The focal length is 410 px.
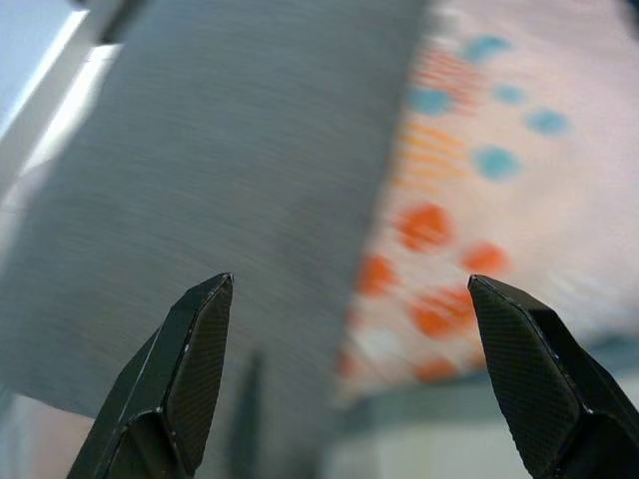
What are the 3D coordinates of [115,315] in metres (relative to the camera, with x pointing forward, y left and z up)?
(0.175, 0.089, -0.035)

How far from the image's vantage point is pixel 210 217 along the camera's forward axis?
18.4cm

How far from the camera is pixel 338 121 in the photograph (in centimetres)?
19.8

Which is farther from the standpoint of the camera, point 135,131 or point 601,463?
point 135,131

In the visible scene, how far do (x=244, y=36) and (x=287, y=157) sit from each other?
7.3 centimetres

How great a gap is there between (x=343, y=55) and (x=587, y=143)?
164 millimetres

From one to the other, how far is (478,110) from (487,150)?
0.106 feet

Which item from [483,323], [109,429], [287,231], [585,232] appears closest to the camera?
[109,429]

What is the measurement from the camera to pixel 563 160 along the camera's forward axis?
25.1 centimetres

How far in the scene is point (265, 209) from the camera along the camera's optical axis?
0.608ft

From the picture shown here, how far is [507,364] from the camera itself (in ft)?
0.308

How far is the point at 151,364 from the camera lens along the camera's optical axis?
0.075 meters

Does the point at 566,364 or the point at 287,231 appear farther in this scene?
the point at 287,231

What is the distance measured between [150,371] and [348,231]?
130 millimetres

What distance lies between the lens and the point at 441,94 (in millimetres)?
293

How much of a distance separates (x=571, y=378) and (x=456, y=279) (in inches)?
7.49

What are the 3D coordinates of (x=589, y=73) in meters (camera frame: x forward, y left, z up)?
(0.273, -0.183, 0.109)

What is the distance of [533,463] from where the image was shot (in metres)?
0.082

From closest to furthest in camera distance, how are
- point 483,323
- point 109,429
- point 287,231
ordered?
point 109,429 → point 483,323 → point 287,231

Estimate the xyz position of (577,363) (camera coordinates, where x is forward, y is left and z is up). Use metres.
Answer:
(0.075, -0.048, -0.024)

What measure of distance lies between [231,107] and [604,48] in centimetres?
26.7

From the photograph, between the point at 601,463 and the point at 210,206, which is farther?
the point at 210,206

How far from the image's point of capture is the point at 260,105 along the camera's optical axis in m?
0.196
